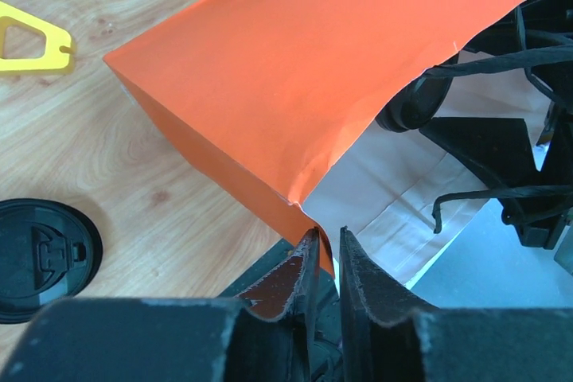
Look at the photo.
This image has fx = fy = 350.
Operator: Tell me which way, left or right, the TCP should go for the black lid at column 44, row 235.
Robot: left
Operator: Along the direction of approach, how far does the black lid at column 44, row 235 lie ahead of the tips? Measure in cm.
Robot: about 6.3 centimeters
